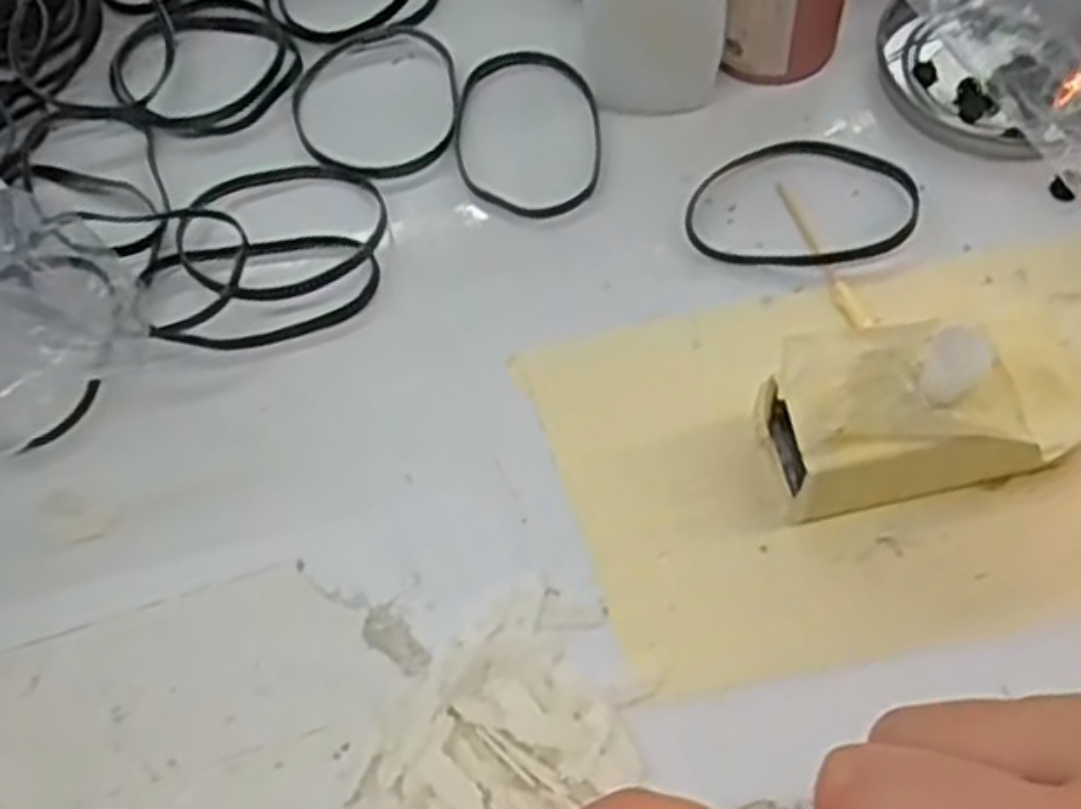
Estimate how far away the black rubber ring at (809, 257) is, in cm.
34.8
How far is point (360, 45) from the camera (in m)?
0.375
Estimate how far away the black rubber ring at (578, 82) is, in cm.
36.7
